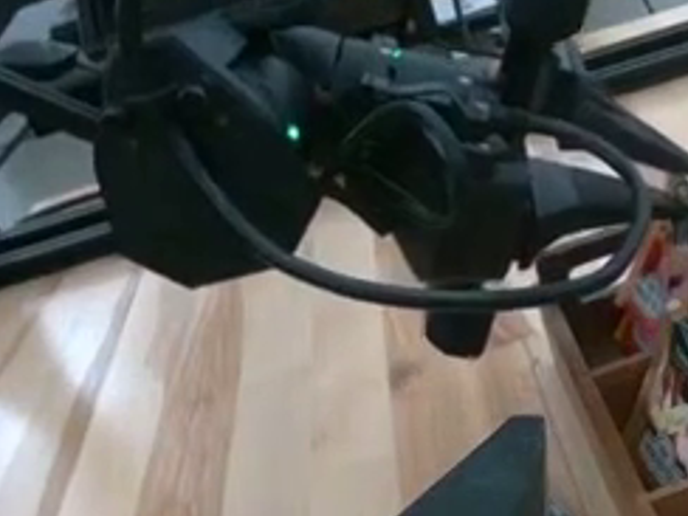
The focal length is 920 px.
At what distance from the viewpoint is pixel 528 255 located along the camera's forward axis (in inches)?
14.49

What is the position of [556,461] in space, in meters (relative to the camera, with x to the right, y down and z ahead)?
(0.094, 0.091, 0.396)

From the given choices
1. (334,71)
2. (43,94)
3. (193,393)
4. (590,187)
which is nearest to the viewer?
(334,71)

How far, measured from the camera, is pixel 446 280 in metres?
0.35

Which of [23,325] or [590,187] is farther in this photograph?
[23,325]

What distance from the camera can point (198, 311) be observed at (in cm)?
64.5

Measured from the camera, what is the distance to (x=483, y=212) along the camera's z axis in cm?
32.3

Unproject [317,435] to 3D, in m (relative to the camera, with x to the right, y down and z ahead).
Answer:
(-0.012, 0.091, 0.480)

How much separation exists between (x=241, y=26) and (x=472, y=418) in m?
0.22

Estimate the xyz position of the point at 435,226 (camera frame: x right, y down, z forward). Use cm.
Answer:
(3.3, -1.1, 32.9)

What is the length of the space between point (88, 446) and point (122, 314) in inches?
5.83

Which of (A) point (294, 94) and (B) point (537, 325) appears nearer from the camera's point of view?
(A) point (294, 94)

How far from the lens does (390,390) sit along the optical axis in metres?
0.49

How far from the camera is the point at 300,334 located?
1.878 feet

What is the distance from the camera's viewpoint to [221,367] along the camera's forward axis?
0.57 meters

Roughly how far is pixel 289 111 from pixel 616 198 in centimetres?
14.8

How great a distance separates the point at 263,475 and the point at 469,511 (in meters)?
0.40

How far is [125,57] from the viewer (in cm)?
29.4

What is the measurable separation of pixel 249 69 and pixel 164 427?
11.02 inches

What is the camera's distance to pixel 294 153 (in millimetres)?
289

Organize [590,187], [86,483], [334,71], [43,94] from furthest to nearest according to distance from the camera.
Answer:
[43,94], [86,483], [590,187], [334,71]

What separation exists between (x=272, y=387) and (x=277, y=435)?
0.05m

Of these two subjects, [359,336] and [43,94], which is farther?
[43,94]
